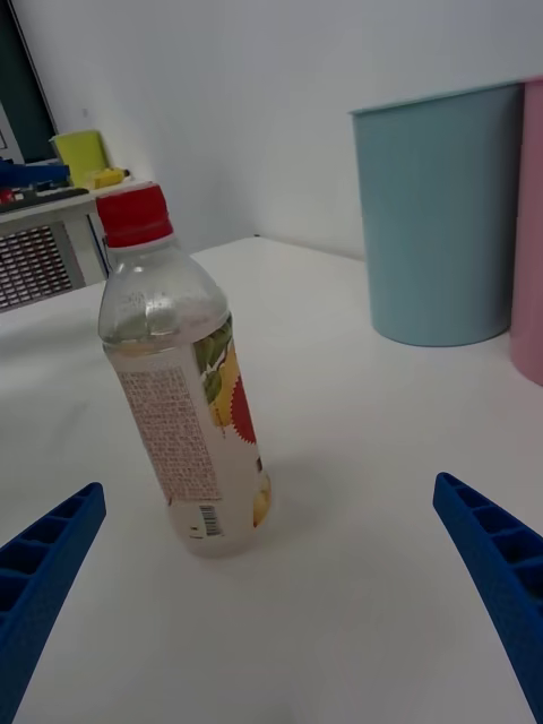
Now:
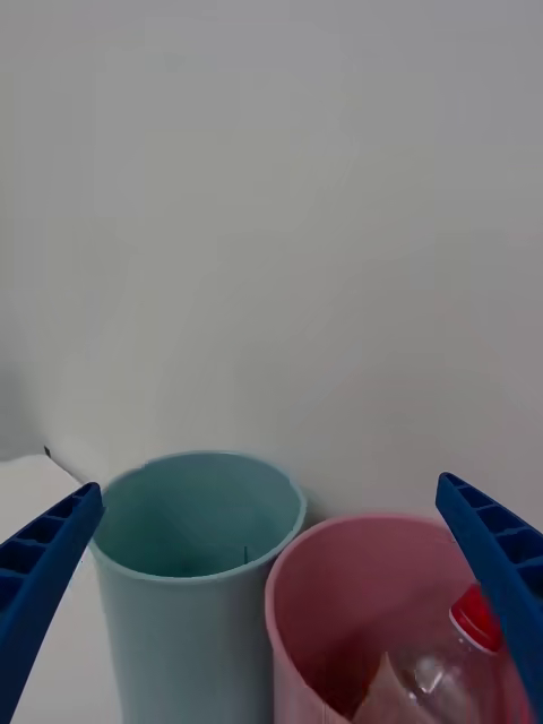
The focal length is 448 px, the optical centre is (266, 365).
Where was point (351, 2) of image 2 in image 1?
out of view
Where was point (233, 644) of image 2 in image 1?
[480, 173]
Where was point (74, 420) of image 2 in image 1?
[283, 185]
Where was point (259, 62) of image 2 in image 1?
out of view
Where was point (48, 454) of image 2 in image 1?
[257, 236]
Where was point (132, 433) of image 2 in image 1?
[344, 161]
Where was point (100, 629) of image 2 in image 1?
[335, 296]
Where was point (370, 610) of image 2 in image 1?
out of view
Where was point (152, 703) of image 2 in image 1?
[405, 254]
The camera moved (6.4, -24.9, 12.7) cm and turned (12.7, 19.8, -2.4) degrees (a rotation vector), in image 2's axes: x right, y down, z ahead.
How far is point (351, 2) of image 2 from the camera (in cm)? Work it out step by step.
In image 1: out of view, so can't triangulate
Estimated depth: about 28.0 cm
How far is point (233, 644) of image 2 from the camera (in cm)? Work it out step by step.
In image 1: (480, 173)
Lens distortion: small
Without the rotation = (480, 173) rotated by (-12.7, -19.8, 2.4) degrees = (308, 299)
Parallax in y = 299 - 644 = -345 px
Pixels from centre = 299 - 365 = -66 px
Depth = (focal length * move down - pixels from centre * move ahead) / parallax = (448 * (-24.9) - (-66) * 12.7) / (-345) = (-11155.2 - (-838.2)) / (-345) = -10317 / (-345) = 29.9 cm
